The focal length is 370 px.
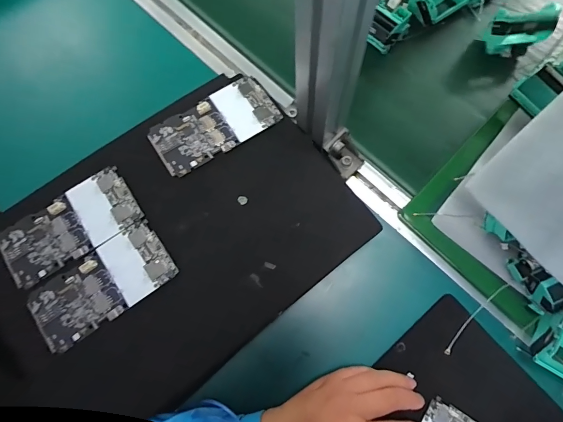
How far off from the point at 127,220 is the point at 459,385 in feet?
1.23

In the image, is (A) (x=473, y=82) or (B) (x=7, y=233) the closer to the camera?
(B) (x=7, y=233)

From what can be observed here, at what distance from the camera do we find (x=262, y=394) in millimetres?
369

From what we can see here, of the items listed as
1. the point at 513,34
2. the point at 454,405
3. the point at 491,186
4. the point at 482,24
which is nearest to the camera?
the point at 491,186

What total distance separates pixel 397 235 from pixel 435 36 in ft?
0.94

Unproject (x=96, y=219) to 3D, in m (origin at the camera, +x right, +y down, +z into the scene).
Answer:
(-0.183, 0.009, 0.372)

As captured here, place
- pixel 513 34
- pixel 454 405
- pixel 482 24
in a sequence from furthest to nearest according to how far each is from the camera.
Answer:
pixel 482 24 → pixel 513 34 → pixel 454 405

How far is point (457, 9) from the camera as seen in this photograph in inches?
19.00

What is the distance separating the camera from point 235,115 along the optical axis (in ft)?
1.31

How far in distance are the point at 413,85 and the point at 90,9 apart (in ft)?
2.42

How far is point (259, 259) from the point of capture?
0.36 metres

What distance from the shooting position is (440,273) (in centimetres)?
39.7

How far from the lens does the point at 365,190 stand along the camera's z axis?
0.44 m

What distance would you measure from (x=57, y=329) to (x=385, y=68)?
46.4 cm

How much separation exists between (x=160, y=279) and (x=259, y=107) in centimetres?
20.6

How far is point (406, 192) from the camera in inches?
16.87

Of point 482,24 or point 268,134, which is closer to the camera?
point 268,134

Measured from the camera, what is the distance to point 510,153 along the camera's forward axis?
324 millimetres

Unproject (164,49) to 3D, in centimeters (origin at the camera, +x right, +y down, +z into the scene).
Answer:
(-31.4, -43.8, 100.7)

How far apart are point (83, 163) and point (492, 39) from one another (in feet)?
1.66

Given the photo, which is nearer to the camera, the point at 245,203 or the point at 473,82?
the point at 245,203

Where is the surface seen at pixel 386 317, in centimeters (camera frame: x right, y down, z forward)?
(11.4, 11.6, 39.4)

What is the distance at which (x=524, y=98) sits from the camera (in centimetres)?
39.9
